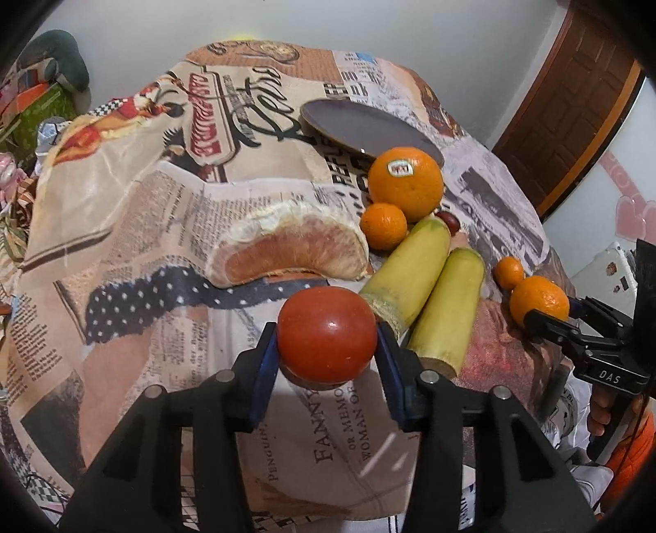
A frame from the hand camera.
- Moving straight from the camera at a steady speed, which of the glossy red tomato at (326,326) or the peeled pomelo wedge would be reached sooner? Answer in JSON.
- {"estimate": "the glossy red tomato"}
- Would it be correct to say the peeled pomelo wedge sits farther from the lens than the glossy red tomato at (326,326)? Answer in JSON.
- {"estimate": "yes"}
